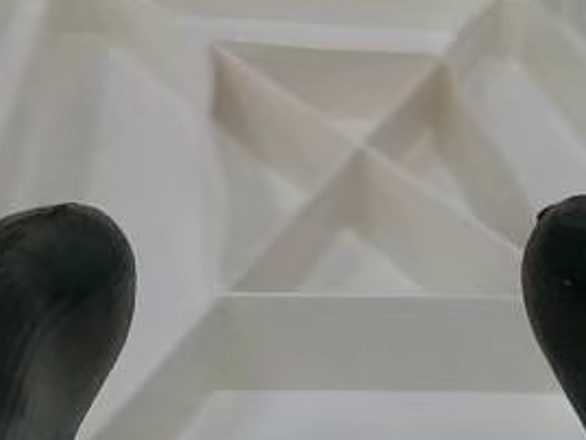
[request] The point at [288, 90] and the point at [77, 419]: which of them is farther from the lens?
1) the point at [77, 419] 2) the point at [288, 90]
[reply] 2)
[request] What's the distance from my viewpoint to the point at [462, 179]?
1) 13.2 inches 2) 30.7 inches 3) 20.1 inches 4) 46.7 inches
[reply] 1)
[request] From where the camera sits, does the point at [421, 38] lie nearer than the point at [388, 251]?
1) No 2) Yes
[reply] 1)
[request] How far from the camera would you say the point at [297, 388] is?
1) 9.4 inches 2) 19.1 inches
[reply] 1)
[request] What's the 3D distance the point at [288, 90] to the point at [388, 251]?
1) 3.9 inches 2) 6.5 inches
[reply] 1)
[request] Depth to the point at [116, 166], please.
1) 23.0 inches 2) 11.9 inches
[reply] 2)
